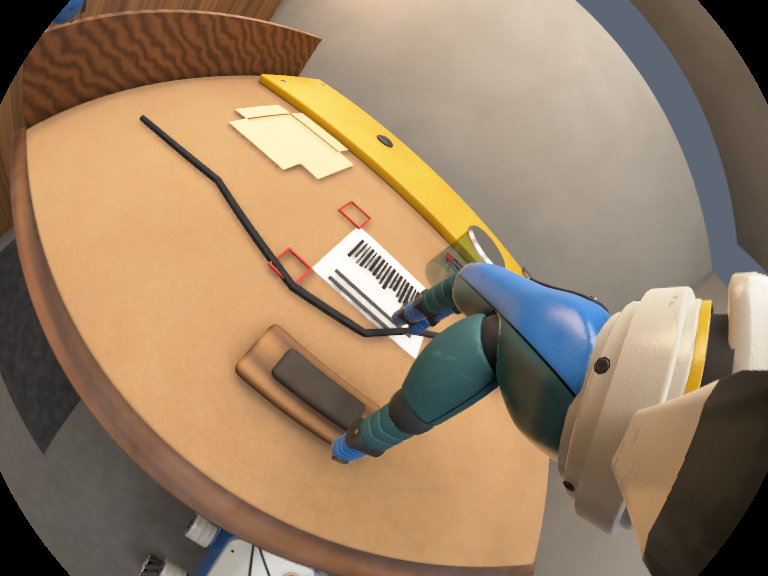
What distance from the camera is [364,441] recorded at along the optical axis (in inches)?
4.09

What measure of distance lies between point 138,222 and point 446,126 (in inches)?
47.31

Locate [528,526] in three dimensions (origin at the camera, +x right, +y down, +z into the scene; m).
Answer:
(0.306, 0.505, 0.311)

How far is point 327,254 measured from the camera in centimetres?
36.8

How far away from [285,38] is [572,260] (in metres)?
1.599

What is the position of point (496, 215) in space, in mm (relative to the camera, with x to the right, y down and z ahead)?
(565, -364, 1170)

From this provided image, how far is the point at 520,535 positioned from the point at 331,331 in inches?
21.98

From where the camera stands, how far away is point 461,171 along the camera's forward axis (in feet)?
3.646

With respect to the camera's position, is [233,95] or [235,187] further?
[233,95]

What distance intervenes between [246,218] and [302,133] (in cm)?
33.5

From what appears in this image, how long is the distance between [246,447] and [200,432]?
4.6cm

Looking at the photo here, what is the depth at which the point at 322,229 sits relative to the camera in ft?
1.285

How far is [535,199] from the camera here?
1.042 meters

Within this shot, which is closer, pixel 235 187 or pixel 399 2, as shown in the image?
pixel 235 187

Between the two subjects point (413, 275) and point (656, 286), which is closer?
point (413, 275)

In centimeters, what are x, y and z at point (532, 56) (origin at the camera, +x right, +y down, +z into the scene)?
(64.3, -100.2, 64.9)

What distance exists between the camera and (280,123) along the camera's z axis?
0.471 m

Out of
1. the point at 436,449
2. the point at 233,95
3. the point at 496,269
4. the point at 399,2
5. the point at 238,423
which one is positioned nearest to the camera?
the point at 496,269

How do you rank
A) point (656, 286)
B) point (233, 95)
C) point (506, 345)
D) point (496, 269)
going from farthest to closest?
point (656, 286)
point (233, 95)
point (496, 269)
point (506, 345)

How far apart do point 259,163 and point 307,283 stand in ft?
0.813

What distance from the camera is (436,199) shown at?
0.685 m

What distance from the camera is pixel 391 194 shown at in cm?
59.9

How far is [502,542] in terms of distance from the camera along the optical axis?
10.29 inches
